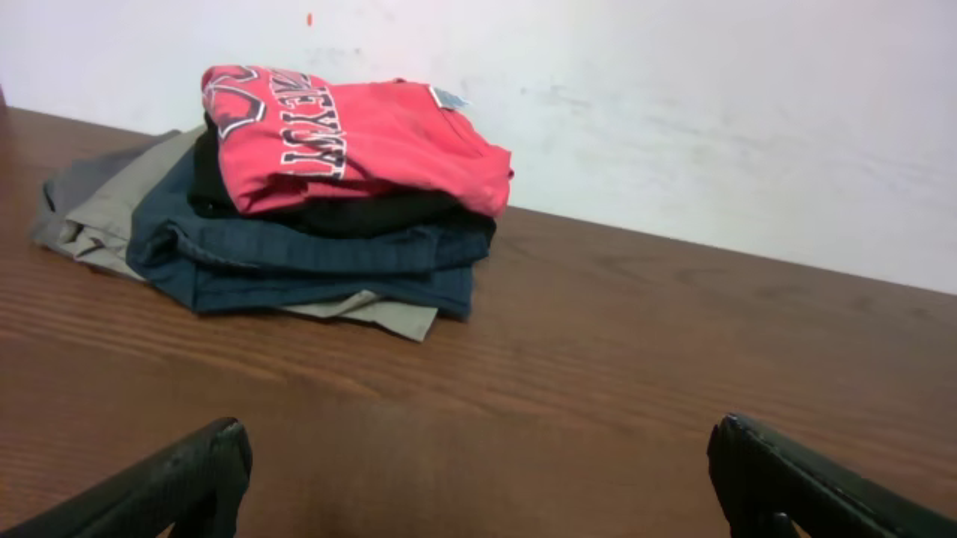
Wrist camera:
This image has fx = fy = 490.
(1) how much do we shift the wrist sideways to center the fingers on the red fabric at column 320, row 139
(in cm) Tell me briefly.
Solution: Looks like 11.4 cm left.
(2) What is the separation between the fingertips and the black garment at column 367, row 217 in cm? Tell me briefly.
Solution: 28.4 cm from the fingertips.
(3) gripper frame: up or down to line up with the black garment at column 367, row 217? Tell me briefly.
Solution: You'd move down.
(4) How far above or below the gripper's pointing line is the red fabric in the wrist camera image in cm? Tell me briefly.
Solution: Estimate: 0.4 cm up.
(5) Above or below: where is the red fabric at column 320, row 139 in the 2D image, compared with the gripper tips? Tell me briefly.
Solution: In the 2D image, the red fabric at column 320, row 139 is above the gripper tips.
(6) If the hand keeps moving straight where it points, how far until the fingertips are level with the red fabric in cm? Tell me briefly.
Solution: Around 27.7 cm forward.
